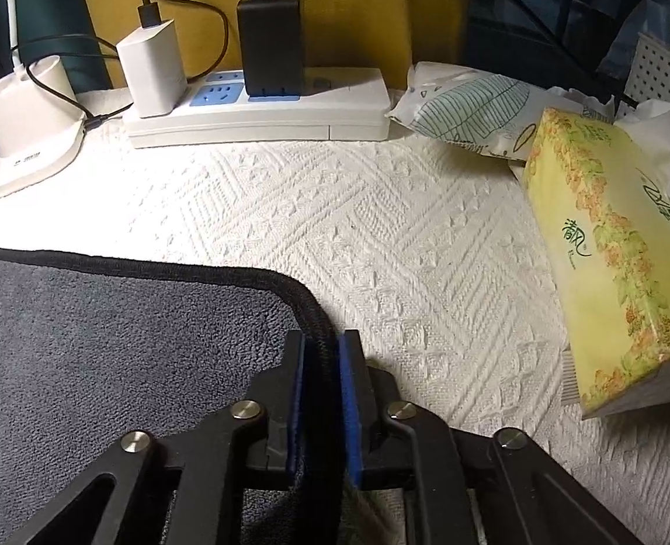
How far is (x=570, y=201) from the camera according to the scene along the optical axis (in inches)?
4.53

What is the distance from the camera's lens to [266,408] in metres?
0.08

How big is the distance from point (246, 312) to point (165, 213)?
8.6 centimetres

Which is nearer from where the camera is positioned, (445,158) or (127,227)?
(127,227)

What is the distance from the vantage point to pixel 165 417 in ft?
0.37

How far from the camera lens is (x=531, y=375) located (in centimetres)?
13.2

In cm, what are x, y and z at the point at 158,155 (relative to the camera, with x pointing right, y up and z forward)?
(-12.0, 7.8, 21.5)

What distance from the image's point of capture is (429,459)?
0.06 m

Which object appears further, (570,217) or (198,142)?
(198,142)

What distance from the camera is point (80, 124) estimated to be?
0.764 ft

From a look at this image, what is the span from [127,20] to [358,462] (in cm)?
34.3

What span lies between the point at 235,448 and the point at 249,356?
65mm

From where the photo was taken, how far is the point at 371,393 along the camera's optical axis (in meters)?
0.09

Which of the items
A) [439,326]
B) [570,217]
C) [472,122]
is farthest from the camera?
[472,122]

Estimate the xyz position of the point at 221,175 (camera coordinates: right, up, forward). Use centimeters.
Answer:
(-6.8, 5.8, 20.2)

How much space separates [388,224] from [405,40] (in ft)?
0.51

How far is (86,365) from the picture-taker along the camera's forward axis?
0.397 ft

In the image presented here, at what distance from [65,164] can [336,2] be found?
238 millimetres

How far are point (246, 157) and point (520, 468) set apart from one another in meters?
0.21

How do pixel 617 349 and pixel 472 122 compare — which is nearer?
pixel 617 349

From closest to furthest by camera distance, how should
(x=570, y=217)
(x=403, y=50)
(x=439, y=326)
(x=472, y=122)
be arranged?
(x=570, y=217) → (x=439, y=326) → (x=472, y=122) → (x=403, y=50)

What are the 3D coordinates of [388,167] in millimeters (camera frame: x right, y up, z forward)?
(32, 63, 210)

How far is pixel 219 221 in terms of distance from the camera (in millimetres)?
180
